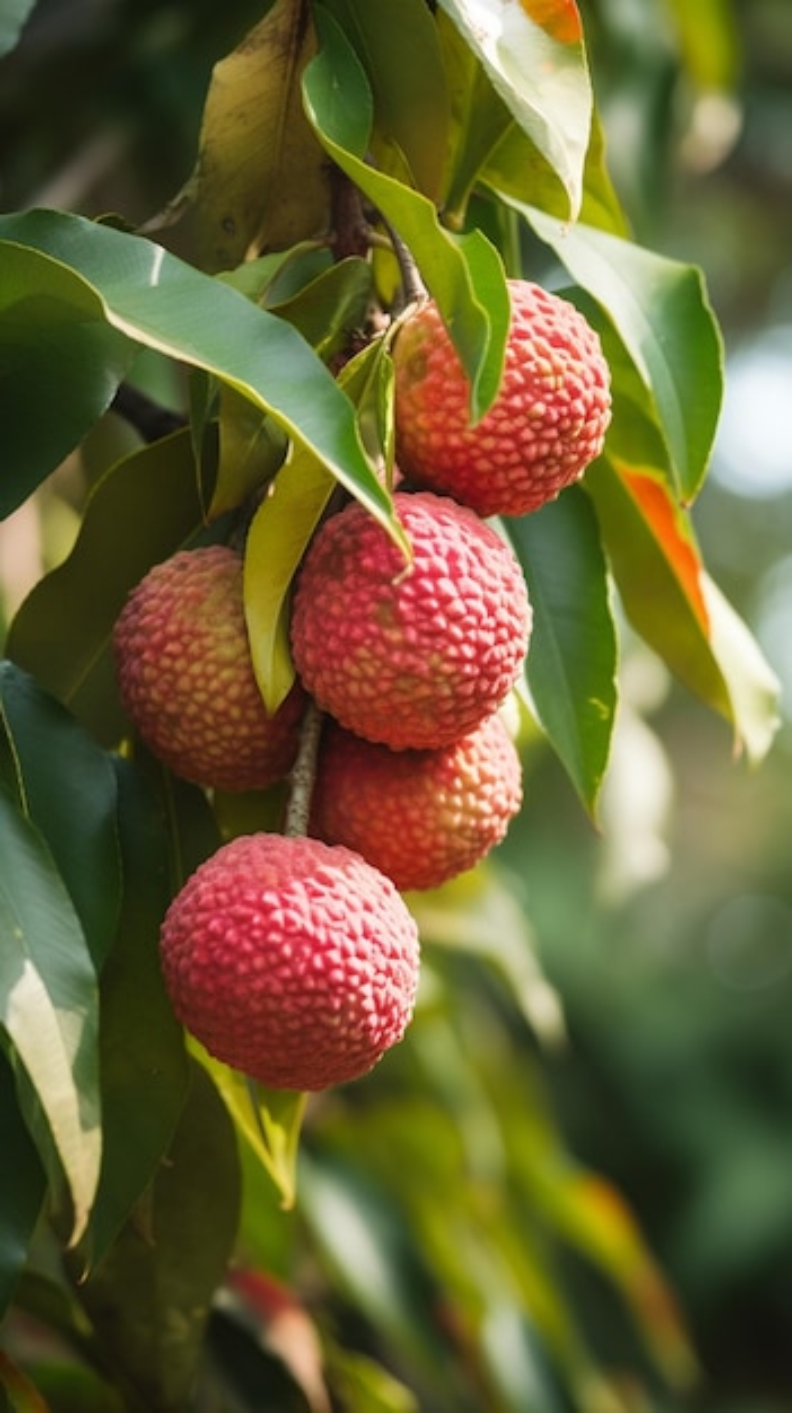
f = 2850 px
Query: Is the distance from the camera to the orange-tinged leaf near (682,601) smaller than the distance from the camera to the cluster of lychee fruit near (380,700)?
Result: no
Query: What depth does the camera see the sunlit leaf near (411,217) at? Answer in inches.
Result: 14.7in
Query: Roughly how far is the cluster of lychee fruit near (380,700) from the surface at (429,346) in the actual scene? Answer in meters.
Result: 0.049m
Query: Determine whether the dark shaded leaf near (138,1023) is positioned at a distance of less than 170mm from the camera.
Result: no
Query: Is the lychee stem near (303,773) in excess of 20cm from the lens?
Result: yes
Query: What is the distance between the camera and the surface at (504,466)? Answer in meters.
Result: 0.383m
